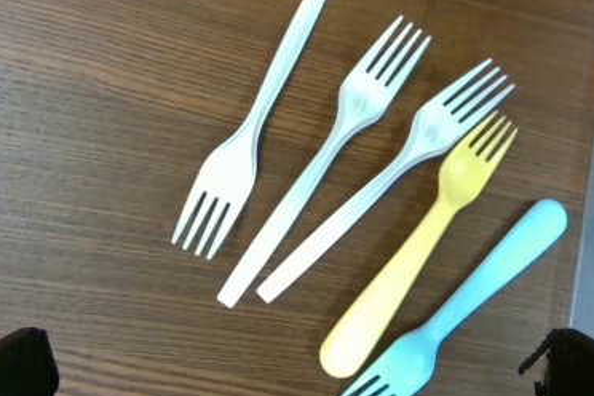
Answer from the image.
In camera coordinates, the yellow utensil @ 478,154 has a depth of twenty-eight centimetres.
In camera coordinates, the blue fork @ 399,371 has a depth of twenty-five centimetres.
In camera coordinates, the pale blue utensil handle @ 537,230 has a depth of twenty-eight centimetres.
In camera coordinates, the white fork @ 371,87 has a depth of twenty-seven centimetres.
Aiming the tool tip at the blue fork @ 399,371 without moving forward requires five centimetres to the right and twelve centimetres down.
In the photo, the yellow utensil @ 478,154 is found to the right of the gripper.
